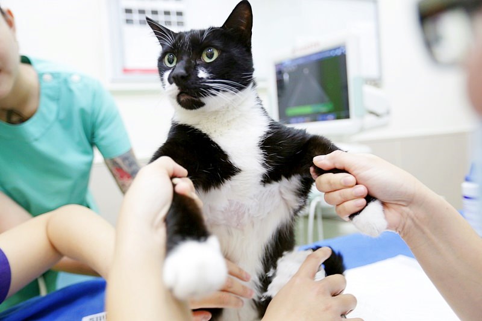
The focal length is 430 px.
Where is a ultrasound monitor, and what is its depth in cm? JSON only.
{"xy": [318, 91], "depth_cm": 136.0}
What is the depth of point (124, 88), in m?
1.49
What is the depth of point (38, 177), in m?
1.06
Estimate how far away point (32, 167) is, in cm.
106.1
